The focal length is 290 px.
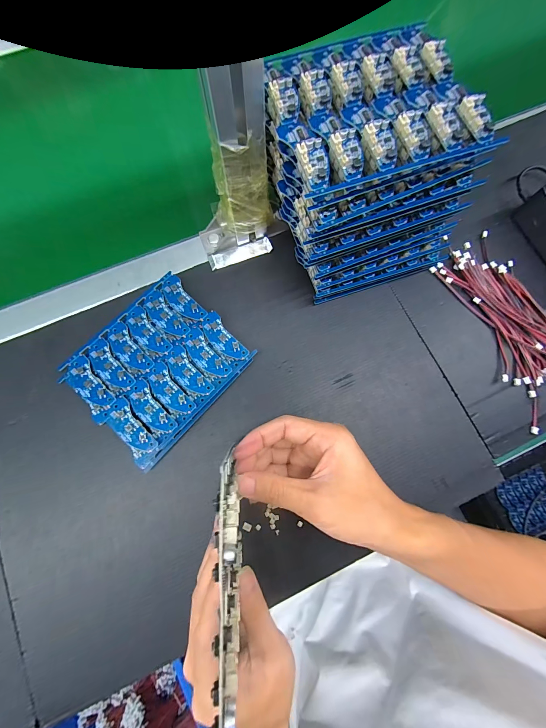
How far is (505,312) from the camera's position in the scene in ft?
1.12

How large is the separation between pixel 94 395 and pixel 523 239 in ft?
1.77

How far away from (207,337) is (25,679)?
346mm

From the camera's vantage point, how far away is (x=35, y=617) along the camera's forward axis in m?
0.28

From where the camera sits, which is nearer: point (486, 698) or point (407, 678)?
point (486, 698)

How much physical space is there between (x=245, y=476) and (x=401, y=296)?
275 millimetres

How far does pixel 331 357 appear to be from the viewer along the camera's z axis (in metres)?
0.34

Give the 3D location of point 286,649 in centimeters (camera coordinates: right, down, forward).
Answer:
(0.9, 19.6, 20.4)

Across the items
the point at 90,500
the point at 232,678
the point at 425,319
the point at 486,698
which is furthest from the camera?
the point at 425,319

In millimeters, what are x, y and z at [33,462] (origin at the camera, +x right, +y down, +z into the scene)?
(-251, 103, 308)

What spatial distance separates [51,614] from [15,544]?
7.4cm

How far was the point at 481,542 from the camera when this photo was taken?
22.2cm

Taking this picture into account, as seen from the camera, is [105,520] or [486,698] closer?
[486,698]

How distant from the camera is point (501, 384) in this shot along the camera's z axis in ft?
1.08

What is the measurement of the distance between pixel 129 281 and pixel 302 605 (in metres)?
0.48

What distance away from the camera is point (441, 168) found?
23.6 cm

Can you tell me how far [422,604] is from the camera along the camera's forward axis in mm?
312

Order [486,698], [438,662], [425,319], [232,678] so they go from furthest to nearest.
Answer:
1. [425,319]
2. [438,662]
3. [486,698]
4. [232,678]

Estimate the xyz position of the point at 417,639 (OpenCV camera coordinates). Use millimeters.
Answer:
(136, 260, 279)

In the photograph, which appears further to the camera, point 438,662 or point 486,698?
point 438,662

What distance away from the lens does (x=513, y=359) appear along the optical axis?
0.33 m

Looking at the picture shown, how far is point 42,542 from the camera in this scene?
0.944 ft

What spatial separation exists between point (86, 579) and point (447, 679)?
1.049 feet
